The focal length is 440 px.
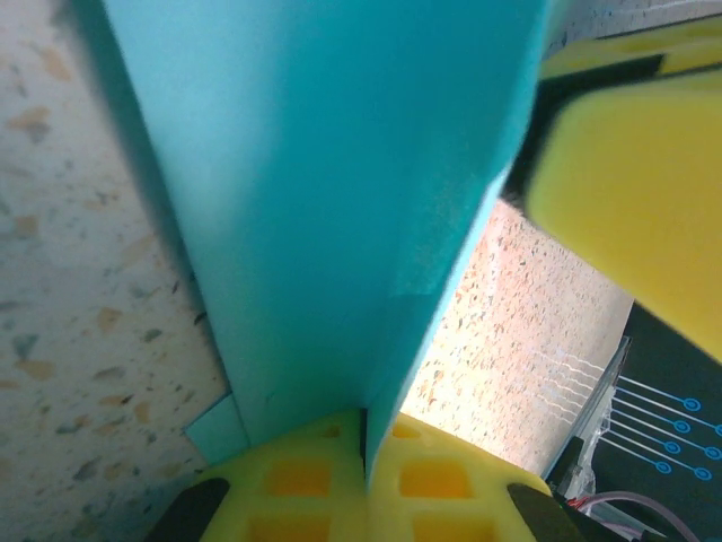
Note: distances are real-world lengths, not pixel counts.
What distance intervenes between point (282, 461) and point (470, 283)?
0.07 m

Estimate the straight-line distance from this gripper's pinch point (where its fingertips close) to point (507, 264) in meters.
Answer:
0.07

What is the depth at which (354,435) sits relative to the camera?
0.08 m

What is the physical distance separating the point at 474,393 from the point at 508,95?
12.3 cm

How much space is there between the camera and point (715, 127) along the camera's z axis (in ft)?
0.13

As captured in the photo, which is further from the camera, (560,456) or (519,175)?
(560,456)

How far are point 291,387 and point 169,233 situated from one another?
0.03 metres

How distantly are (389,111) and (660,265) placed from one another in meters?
0.04

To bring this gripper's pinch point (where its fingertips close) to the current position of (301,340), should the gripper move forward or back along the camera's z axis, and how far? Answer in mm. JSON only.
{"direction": "back", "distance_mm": 23}

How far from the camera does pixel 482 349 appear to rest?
0.480ft

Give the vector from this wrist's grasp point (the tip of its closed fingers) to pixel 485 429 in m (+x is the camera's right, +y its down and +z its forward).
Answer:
(0.050, 0.031, 0.087)

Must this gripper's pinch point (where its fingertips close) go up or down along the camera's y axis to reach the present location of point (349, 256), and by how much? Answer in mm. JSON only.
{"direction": "up", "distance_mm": 36}

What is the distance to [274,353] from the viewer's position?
68mm

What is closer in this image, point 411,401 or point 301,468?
point 301,468

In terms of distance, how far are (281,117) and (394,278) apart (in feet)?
0.10

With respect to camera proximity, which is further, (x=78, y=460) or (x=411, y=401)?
(x=411, y=401)

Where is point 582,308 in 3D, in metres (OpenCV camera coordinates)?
(0.134, 0.023, 0.263)

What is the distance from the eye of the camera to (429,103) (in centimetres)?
5.7

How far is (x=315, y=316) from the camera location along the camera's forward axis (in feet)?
0.23

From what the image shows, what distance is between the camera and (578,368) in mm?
318

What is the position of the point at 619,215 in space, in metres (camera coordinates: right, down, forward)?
(0.027, -0.006, 0.046)

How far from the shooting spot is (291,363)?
7.1 cm

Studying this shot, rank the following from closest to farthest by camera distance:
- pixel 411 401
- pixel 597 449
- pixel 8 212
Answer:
1. pixel 8 212
2. pixel 411 401
3. pixel 597 449

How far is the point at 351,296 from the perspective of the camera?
2.75 inches

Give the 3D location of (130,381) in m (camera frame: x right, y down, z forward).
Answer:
(-0.028, 0.013, 0.053)

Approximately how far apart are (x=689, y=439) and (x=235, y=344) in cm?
70.6

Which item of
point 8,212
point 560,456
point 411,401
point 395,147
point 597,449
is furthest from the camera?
point 597,449
